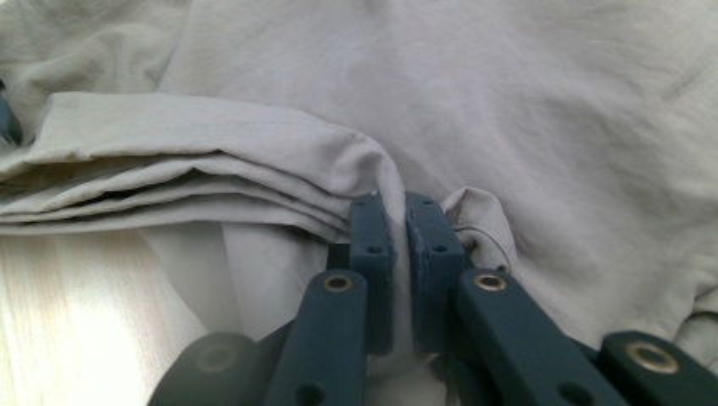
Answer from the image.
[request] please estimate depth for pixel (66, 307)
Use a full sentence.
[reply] Pixel (66, 307) appears at a camera distance of 13.0 centimetres.
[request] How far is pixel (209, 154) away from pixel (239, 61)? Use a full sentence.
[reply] The vector from pixel (209, 154) to pixel (239, 61) has a length of 7.6 centimetres.
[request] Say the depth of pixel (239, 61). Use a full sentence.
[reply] Along the camera's viewing axis, pixel (239, 61) is 16.7 centimetres out.
